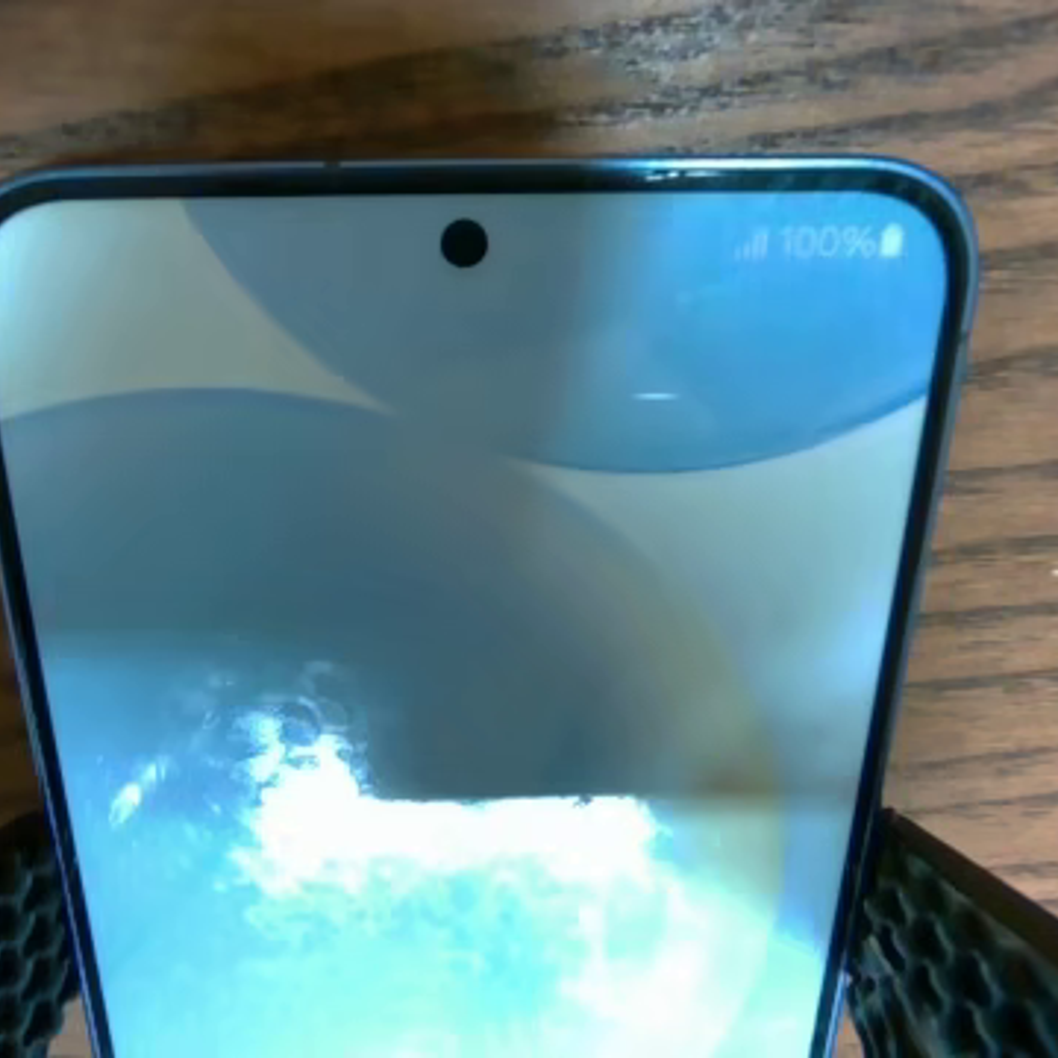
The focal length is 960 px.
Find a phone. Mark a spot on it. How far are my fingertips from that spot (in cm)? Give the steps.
Where the fingertips would meet: at (431, 868), depth ~ 9.5 cm
Phone: at (459, 436), depth ~ 7.3 cm
Ahead = object depth - fingertip depth = 7.3 - 9.5 = -2.2 cm
Right of the fingertips ~ 0.2 cm
Down from the fingertips ~ -4.1 cm
Straight-line distance = sqrt(ahead**2 + right**2 + down**2) = sqrt((-2.2)**2 + 0.2**2 + (-4.1)**2) = 4.7 cm
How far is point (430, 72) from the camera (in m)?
0.072
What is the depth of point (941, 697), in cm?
9.4
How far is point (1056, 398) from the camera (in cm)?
8.3
